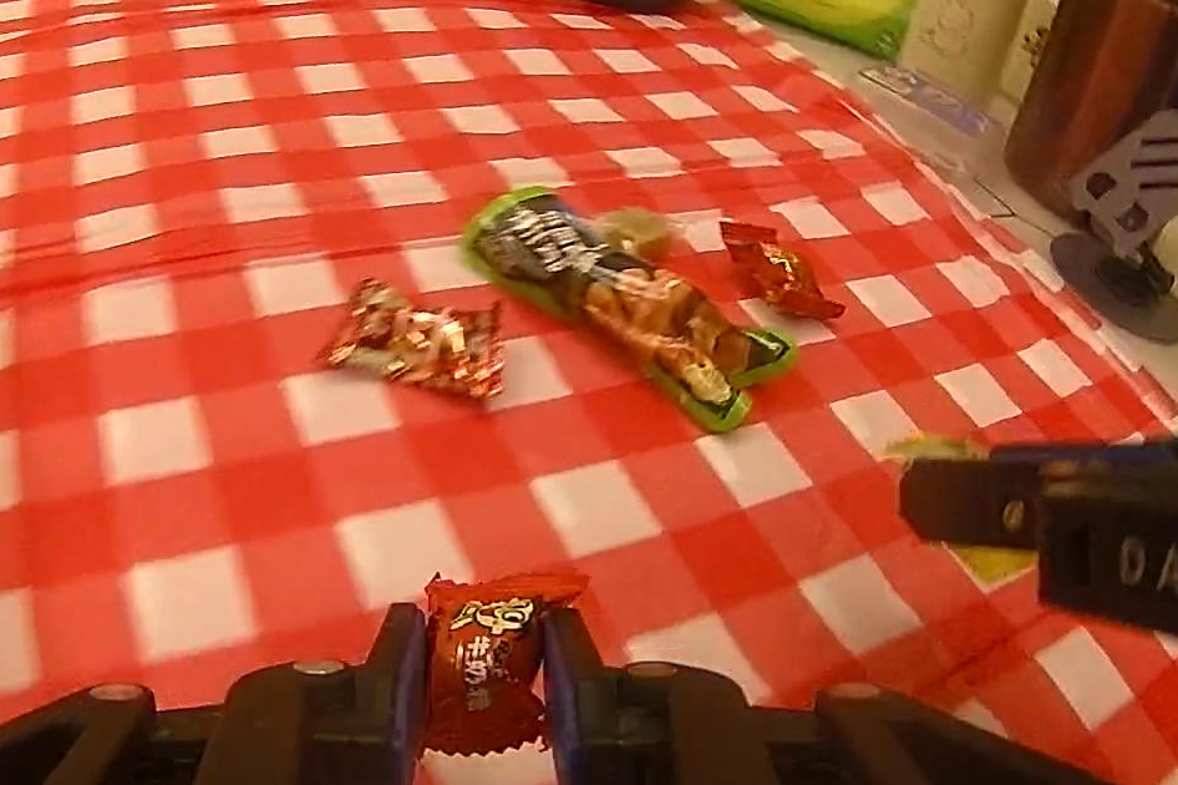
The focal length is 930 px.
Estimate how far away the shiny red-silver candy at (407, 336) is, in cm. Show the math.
Physical size: about 4.8 cm
Edges: (345, 322), (501, 358)
Size in pixels = sqrt((501 - 345)^2 + (358 - 322)^2) = 160 px
Distance from the camera = focal length * physical size / size in pixels = 930 * 4.8 / 160 = 27.9 cm
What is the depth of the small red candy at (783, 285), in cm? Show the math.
Physical size: about 5.2 cm
Edges: (720, 224), (822, 323)
Size in pixels = sqrt((822 - 720)^2 + (323 - 224)^2) = 142 px
Distance from the camera = focal length * physical size / size in pixels = 930 * 5.2 / 142 = 34.1 cm
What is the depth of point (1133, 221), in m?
0.350
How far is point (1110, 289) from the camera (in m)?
0.389
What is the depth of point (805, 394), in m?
0.297
